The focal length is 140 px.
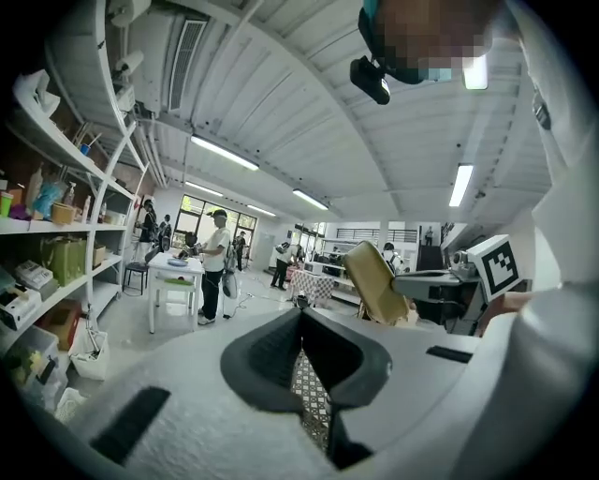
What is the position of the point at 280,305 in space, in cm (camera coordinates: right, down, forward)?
(-41.3, 143.1, 286.0)

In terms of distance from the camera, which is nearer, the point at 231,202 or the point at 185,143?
the point at 185,143

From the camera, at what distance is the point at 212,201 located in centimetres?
459.0

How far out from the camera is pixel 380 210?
3778mm

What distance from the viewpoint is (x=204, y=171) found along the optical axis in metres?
3.367

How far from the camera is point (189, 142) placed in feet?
7.105

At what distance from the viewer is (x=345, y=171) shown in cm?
254.3

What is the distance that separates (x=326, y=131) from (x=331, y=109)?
1.884 feet

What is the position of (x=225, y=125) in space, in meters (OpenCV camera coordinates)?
(-1.212, -1.854, 1.772)

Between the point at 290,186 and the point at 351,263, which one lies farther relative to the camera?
the point at 290,186

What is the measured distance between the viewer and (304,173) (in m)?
2.959

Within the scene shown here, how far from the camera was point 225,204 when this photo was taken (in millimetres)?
4717

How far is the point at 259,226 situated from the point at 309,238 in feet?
5.803

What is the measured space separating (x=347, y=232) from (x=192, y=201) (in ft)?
19.023

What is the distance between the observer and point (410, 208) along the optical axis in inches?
126.67

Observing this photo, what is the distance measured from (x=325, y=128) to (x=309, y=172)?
119.7 cm

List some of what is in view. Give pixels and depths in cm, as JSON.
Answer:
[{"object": "container", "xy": [374, 281], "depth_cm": 20.8}]
